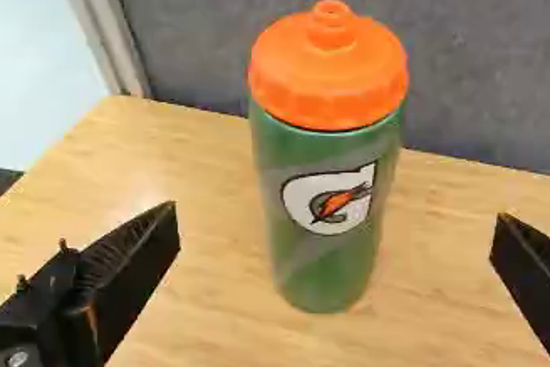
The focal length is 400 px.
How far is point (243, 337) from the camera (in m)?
0.278
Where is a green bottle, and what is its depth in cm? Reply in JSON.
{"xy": [327, 71], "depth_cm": 15.8}
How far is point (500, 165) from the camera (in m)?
0.425
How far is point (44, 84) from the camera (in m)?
1.586
